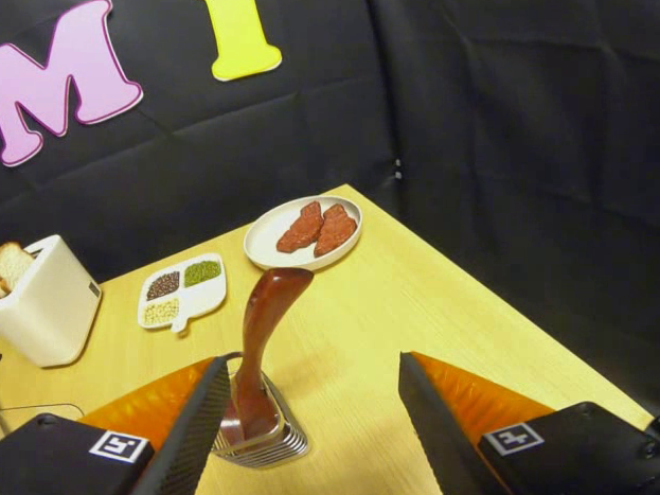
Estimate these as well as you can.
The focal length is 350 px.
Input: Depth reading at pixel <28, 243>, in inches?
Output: 21.5
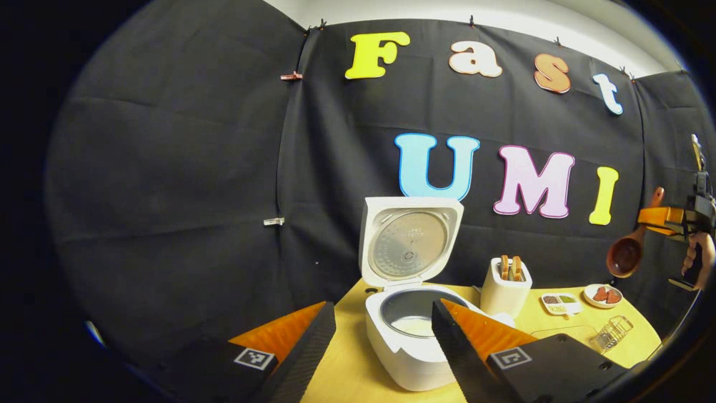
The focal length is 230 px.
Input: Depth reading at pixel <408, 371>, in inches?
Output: 10.9
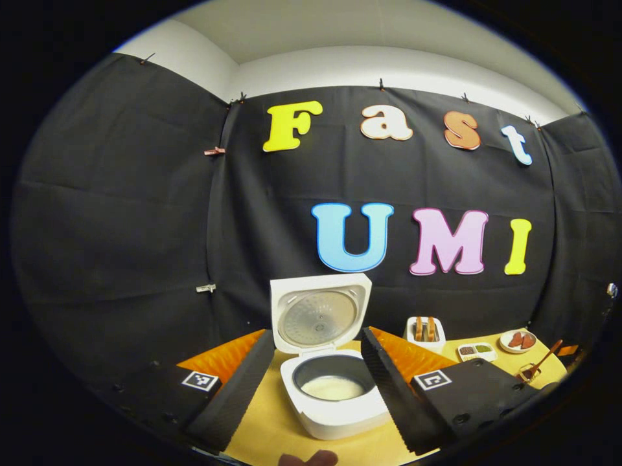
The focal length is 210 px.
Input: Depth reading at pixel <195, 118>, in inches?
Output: 29.8
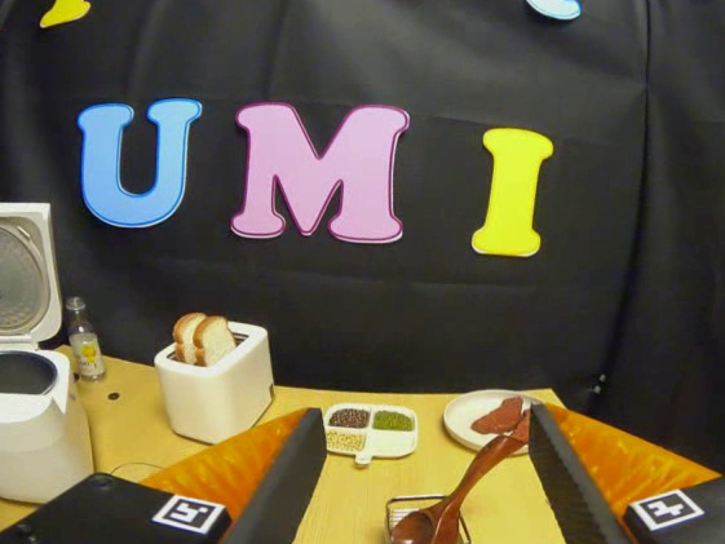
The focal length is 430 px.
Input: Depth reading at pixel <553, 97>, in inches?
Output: 31.1
